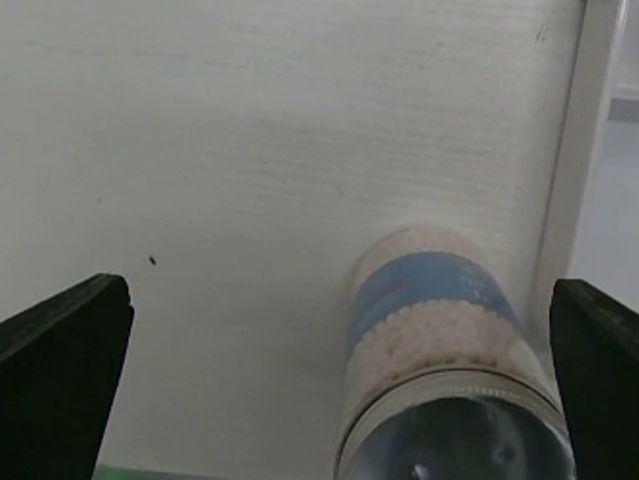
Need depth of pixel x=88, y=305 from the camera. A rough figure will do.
133 millimeters.
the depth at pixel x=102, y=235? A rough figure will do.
315 millimeters.
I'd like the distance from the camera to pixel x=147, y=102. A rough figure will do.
299 millimeters.
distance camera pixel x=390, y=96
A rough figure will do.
293 millimeters.
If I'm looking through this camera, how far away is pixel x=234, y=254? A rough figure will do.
313 millimeters.
